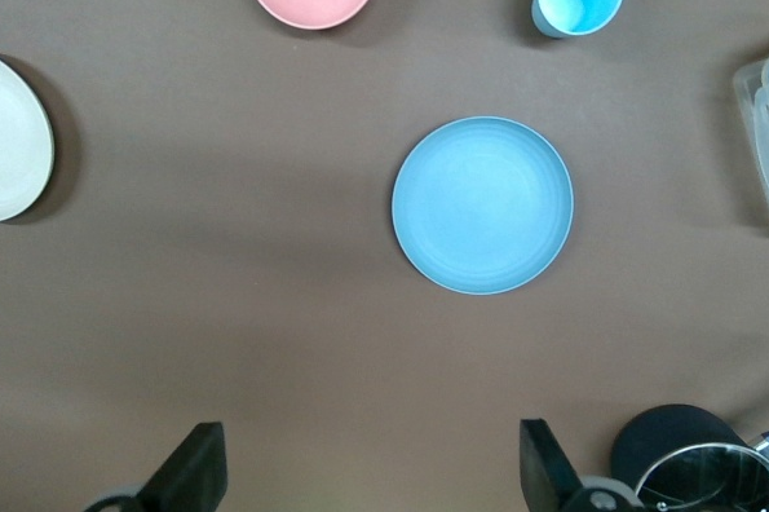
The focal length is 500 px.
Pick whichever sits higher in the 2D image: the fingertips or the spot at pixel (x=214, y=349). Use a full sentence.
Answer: The spot at pixel (x=214, y=349) is higher in the 2D image.
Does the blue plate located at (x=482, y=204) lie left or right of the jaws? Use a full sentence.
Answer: Relative to my fingers, the blue plate located at (x=482, y=204) is on my right.
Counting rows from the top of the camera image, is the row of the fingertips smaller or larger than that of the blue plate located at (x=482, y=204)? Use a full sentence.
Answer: The row number is larger for the fingertips.
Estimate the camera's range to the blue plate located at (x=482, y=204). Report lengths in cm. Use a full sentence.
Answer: The blue plate located at (x=482, y=204) sits 57.0 cm from the camera.
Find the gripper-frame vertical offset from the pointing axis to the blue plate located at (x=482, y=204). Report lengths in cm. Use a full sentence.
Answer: In tool coordinates, the vertical delta from the gripper's pointing axis to the blue plate located at (x=482, y=204) is 5.8 cm up.
